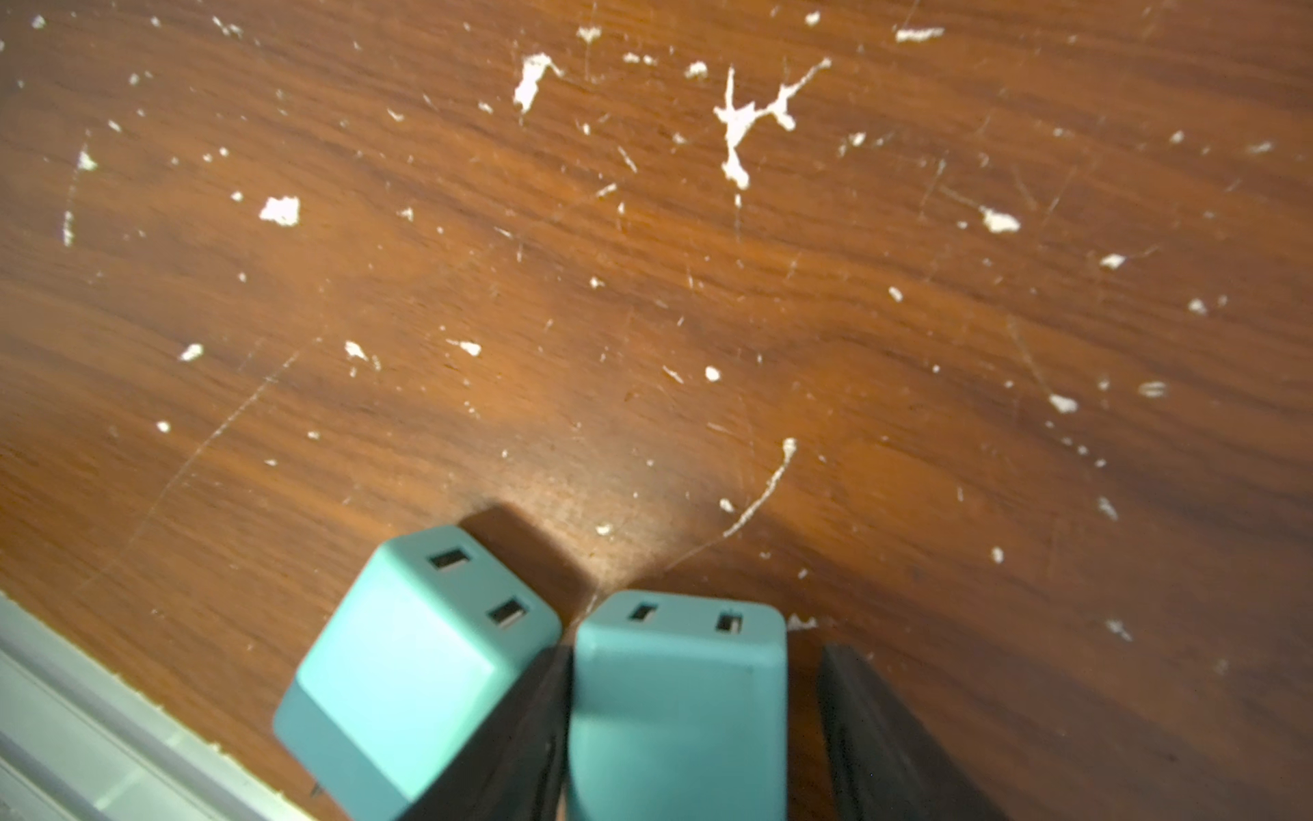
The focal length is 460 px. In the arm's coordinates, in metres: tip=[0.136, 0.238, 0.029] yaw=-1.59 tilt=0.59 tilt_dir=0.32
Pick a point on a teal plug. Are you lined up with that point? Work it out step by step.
Teal plug: pixel (667, 634)
Spot straight below the gripper: (695, 679)
Offset right in the image ≈ -0.003 m
Offset up in the image ≈ 0.012 m
Image right, in the arm's axes = (cos(yaw), sin(yaw)) = (cos(-1.59), sin(-1.59)) = (-0.019, -1.000)
Image up, in the arm's axes = (-sin(yaw), cos(yaw)) = (1.000, -0.019)
Move = offset right · image right + offset up · image up = -0.003 · (-0.019, -1.000) + 0.012 · (1.000, -0.019) = (0.012, 0.003) m
Target = tip + move = (0.136, 0.238) + (0.012, 0.003) = (0.148, 0.241) m
Distance to move = √(0.012² + 0.003²) = 0.012 m
Lined up (within 0.02 m)? 0.012 < 0.02, so yes
